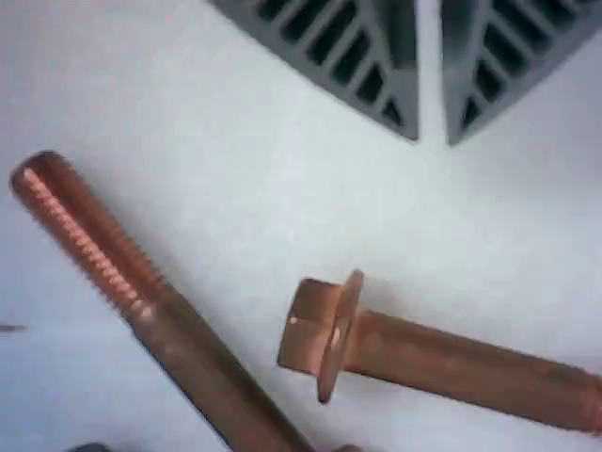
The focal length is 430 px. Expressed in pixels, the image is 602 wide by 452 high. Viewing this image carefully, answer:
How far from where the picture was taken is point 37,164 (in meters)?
0.125

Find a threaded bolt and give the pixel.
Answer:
(142, 283)

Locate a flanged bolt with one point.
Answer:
(324,333)

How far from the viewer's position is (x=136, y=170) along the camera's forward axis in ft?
0.484

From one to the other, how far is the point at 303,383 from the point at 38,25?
15.4cm

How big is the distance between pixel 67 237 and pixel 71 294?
29 millimetres

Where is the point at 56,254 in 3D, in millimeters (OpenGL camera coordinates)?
(-78, -11, -143)

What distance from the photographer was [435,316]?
0.153 m

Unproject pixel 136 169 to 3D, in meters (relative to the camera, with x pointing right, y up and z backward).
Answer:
(-0.053, 0.017, -0.147)

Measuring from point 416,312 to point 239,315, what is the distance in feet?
0.204

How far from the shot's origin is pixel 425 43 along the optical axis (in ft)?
0.533

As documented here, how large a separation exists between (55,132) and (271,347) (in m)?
0.103

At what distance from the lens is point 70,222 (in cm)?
12.2

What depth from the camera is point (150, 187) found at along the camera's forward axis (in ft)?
0.483

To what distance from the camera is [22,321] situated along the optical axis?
0.458 ft

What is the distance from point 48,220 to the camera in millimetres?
123
